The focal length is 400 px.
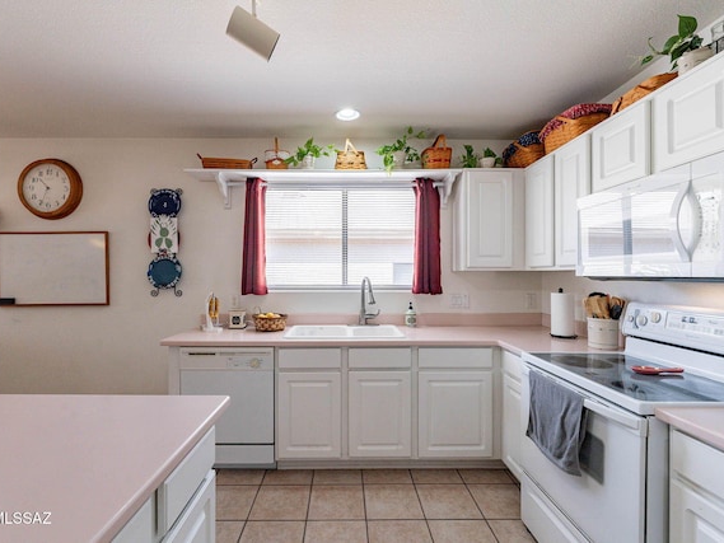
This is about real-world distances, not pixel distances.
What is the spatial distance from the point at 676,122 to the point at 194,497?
2.09m

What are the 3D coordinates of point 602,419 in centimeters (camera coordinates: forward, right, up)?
(149, 87, -54)

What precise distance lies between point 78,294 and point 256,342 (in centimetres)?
170

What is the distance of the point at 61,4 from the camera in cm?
160

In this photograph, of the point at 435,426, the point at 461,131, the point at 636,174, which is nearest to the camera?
the point at 636,174

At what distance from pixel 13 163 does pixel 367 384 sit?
3.23 m

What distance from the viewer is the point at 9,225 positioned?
3056mm

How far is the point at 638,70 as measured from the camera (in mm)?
2220

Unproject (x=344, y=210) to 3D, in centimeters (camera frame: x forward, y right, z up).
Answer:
(321, -15, 49)

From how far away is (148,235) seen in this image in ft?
10.2

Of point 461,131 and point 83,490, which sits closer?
point 83,490

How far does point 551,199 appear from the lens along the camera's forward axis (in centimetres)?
252

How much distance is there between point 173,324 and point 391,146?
2.17 metres

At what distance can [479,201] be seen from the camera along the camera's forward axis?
2895 millimetres

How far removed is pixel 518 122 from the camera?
9.57 feet

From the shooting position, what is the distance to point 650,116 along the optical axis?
1699 millimetres

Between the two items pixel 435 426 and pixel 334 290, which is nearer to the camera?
pixel 435 426

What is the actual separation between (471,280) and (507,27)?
184 centimetres

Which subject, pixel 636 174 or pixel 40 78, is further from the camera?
pixel 40 78

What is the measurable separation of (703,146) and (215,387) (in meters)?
2.63

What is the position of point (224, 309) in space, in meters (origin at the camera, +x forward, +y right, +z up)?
(3.12, -1.09, -0.30)

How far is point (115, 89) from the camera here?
7.59 feet

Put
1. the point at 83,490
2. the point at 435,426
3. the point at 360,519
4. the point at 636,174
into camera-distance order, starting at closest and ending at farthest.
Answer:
the point at 83,490 → the point at 636,174 → the point at 360,519 → the point at 435,426
